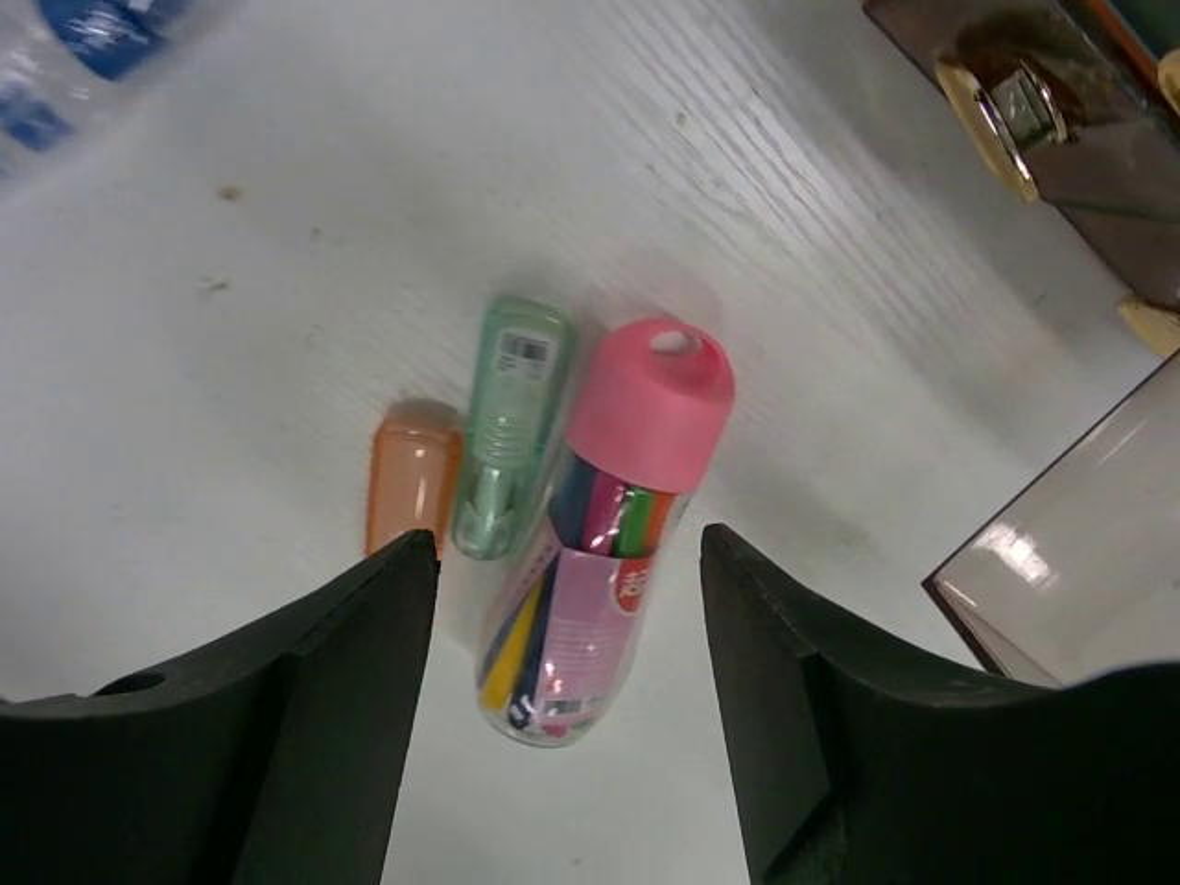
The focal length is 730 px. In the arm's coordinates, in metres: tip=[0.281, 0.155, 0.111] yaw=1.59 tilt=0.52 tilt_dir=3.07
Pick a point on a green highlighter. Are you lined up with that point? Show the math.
Green highlighter: pixel (526, 345)
Where the gripper would land: (565, 441)
Gap right in the picture ≈ -0.011 m
Gap up in the picture ≈ 0.024 m
Picture right, in the arm's axes = (cos(yaw), sin(yaw)) = (cos(1.59), sin(1.59)) = (-0.019, 1.000)
Picture up, in the arm's axes = (-sin(yaw), cos(yaw)) = (-1.000, -0.019)
Move = gap right · picture right + gap up · picture up = -0.011 · (-0.019, 1.000) + 0.024 · (-1.000, -0.019) = (-0.024, -0.011) m
New position = tip + move = (0.281, 0.155) + (-0.024, -0.011) = (0.257, 0.144) m
Distance to move = √((-0.024)² + (-0.011)²) = 0.026 m
Lined up (within 0.02 m)? 0.026 ≥ 0.02, so no
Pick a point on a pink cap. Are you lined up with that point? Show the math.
Pink cap: pixel (653, 406)
Where the gripper would land: (565, 441)
Gap right in the picture ≈ 0.023 m
Gap up in the picture ≈ 0.014 m
Picture right, in the arm's axes = (cos(yaw), sin(yaw)) = (cos(1.59), sin(1.59)) = (-0.019, 1.000)
Picture up, in the arm's axes = (-sin(yaw), cos(yaw)) = (-1.000, -0.019)
Move = gap right · picture right + gap up · picture up = 0.023 · (-0.019, 1.000) + 0.014 · (-1.000, -0.019) = (-0.014, 0.023) m
New position = tip + move = (0.281, 0.155) + (-0.014, 0.023) = (0.267, 0.178) m
Distance to move = √((-0.014)² + 0.023²) = 0.027 m
Lined up (within 0.02 m)? 0.027 ≥ 0.02, so no
